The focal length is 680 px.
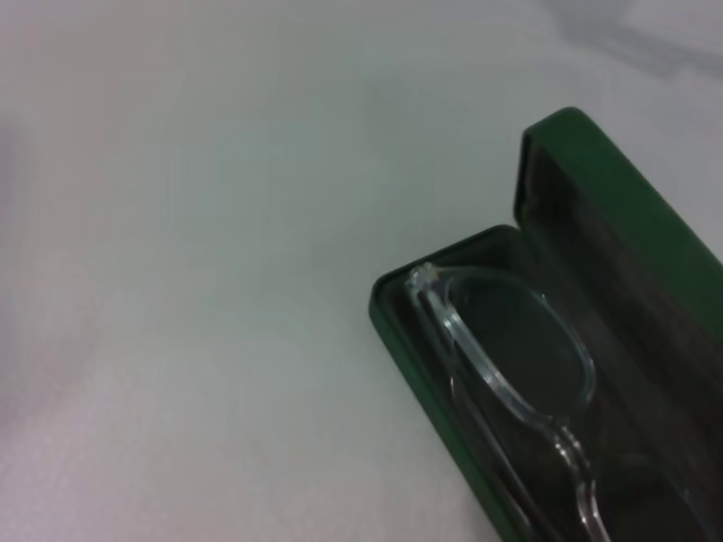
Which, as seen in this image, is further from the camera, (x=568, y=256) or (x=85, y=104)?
(x=85, y=104)

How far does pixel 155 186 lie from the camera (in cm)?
25.2

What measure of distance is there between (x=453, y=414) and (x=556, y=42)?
0.644 ft

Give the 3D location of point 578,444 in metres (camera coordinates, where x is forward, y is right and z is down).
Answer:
(0.204, 0.062, 0.051)

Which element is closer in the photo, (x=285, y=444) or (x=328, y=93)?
(x=285, y=444)

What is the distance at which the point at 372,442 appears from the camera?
21.7cm

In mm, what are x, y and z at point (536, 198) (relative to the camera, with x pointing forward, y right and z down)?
(211, 51, -23)

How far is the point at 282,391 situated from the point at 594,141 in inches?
4.78

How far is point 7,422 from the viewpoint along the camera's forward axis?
206 mm

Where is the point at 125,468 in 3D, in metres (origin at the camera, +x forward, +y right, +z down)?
(0.204, -0.072, 0.058)

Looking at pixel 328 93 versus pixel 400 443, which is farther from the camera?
pixel 328 93

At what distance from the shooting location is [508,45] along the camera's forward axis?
314 millimetres

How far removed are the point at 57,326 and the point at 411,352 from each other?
0.375ft

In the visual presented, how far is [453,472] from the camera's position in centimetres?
21.6

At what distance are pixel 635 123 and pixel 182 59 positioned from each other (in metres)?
0.195

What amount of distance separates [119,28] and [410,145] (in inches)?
5.21

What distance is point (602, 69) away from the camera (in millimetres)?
314

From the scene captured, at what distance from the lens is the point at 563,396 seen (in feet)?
0.690

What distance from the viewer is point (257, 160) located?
0.865 ft

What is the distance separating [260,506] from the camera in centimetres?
20.4

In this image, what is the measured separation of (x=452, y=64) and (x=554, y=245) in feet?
0.399
